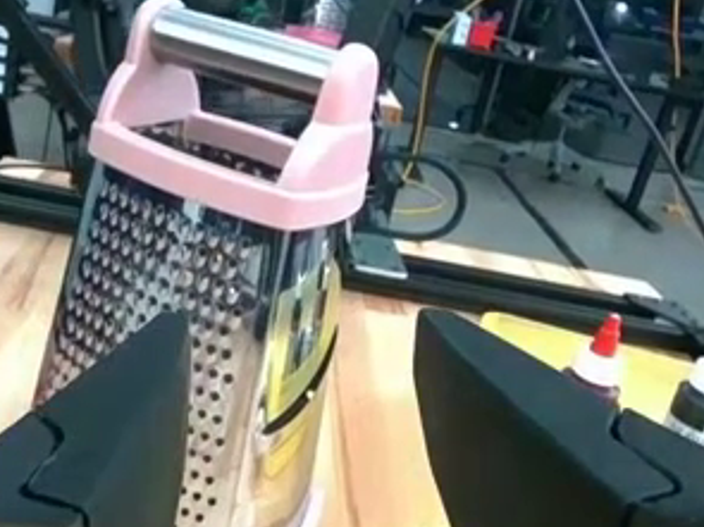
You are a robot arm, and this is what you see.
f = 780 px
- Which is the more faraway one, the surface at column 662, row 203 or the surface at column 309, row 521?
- the surface at column 662, row 203
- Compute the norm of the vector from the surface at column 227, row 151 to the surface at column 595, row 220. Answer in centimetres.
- approximately 422 cm
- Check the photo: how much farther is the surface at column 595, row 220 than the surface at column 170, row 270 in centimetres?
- approximately 406 cm
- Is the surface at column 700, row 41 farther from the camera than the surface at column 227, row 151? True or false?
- true
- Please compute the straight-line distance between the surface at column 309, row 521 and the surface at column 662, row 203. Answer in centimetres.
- approximately 499 cm
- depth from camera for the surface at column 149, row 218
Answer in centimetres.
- approximately 32 cm
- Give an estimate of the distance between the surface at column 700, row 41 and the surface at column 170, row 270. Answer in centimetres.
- approximately 510 cm
